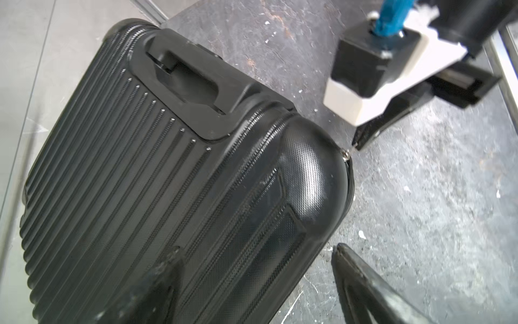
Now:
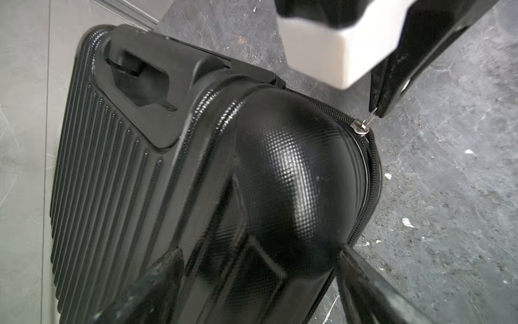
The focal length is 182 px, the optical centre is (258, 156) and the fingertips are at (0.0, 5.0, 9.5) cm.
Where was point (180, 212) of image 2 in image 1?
[227, 188]
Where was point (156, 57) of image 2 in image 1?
[208, 70]
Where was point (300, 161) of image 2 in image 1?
[321, 165]
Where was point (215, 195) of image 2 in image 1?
[262, 178]
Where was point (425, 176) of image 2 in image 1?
[377, 201]
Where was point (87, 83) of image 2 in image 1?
[120, 67]
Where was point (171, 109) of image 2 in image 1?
[221, 112]
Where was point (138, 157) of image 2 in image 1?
[181, 142]
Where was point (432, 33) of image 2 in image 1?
[394, 110]
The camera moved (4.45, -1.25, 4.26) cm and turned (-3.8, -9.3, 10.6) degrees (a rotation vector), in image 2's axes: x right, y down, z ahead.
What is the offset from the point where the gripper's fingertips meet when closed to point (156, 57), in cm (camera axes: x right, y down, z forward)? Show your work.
Match in image 1: (208, 70)
Lens distortion: small
With the camera's turn undone = (208, 70) rotated by (3.8, 9.3, -10.6) degrees = (222, 66)
Parallax in x = 222 - 156 = 66 px
Pixels from centre = 222 - 258 = -36 px
Depth = (focal length × move right - pixels from centre × move ahead) / parallax = (182 × 4.45 - (-36) × 4.26) / 66 = (809.9 - (-153.36)) / 66 = 963.26 / 66 = 14.6 cm
Right of the camera ≈ -8.2 cm
Down from the camera ≈ -7.4 cm
Offset = (right, down, depth) - fingertips = (-8.2, -7.4, 14.6) - (0.0, 5.0, 9.5) = (-8.2, -12.4, 5.1) cm
Would closing now pinch that exact spot? no
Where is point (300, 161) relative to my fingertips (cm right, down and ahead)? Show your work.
Match in image 1: (321, 165)
Lens distortion: small
With the camera's turn undone = (321, 165) rotated by (3.8, 9.3, -10.6) degrees = (356, 138)
Parallax in x = 356 - 300 = 56 px
Pixels from centre = 356 - 258 = 98 px
Depth = (focal length × move right - pixels from centre × move ahead) / parallax = (182 × 4.45 - 98 × 4.26) / 56 = (809.9 - 417.48) / 56 = 392.42 / 56 = 7.0 cm
Right of the camera = (x - centre x) × depth / focal length = (300 - 258) × 7.0 / 182 = 1.6 cm
Down from the camera = (y - centre y) × depth / focal length = (161 - 156) × 7.0 / 182 = 0.2 cm
Offset = (right, down, depth) - fingertips = (1.6, 0.2, 7.0) - (0.0, 5.0, 9.5) = (1.6, -4.8, -2.5) cm
Would closing now pinch that exact spot? no
